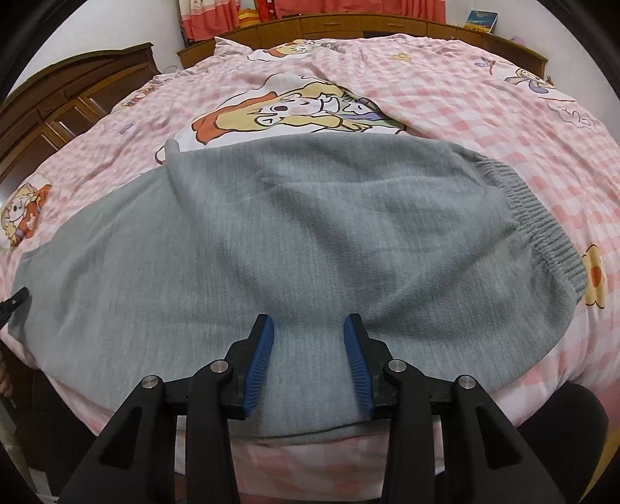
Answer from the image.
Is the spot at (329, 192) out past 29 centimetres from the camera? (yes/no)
no
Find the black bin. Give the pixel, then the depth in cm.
I can't tell, because I don't see any black bin.
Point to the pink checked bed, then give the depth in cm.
(465, 104), 22 centimetres
